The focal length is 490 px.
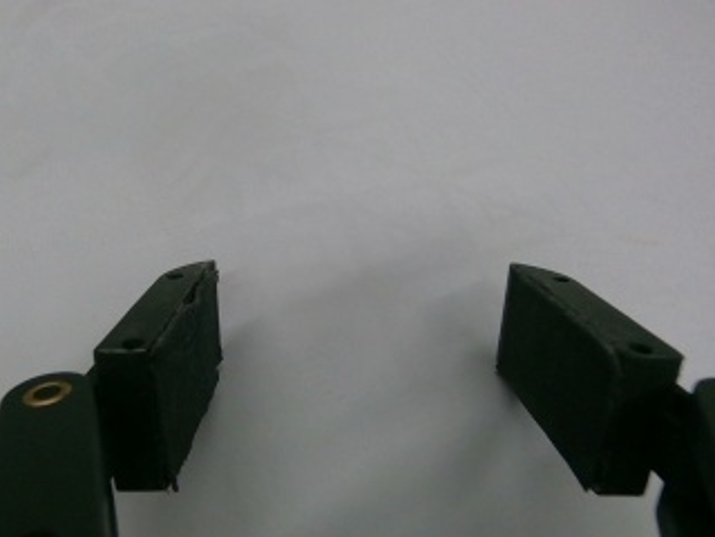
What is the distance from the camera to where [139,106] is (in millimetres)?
177

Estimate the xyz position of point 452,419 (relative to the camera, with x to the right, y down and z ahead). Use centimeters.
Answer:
(2.7, 4.4, 14.3)

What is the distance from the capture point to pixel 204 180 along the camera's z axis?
0.16 m

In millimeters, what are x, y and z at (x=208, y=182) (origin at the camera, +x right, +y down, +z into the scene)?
(-52, -30, 164)

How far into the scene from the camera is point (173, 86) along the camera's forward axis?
192mm

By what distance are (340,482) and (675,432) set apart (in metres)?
0.08

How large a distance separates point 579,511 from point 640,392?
0.08m

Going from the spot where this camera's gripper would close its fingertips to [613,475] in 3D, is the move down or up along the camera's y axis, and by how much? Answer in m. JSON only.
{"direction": "down", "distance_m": 0.025}

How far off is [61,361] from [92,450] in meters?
0.10

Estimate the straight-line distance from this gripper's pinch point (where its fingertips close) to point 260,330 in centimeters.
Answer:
4.4

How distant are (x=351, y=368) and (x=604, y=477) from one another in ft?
0.24

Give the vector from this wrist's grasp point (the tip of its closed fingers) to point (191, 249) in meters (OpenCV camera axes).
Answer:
(-0.056, -0.014, 0.046)

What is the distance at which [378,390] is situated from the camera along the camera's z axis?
143 mm

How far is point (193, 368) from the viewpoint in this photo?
0.09 m

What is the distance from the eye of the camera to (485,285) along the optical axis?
0.552 feet

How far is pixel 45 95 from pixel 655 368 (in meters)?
0.20

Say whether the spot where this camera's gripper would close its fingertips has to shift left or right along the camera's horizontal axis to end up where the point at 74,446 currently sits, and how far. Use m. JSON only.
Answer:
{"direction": "left", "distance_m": 0.033}

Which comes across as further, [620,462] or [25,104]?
[25,104]

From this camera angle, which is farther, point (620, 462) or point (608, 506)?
point (608, 506)

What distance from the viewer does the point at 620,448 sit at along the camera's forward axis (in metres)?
0.08

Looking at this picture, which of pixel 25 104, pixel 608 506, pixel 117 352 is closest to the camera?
pixel 117 352

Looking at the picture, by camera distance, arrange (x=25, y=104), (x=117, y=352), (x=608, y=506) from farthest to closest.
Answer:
(x=25, y=104), (x=608, y=506), (x=117, y=352)

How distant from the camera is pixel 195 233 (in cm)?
15.8

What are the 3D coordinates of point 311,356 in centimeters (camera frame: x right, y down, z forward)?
(-1.4, 2.6, 14.3)

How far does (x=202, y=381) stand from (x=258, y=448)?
4.7cm

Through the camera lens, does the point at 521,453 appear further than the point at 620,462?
Yes

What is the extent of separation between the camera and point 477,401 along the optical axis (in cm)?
14.6
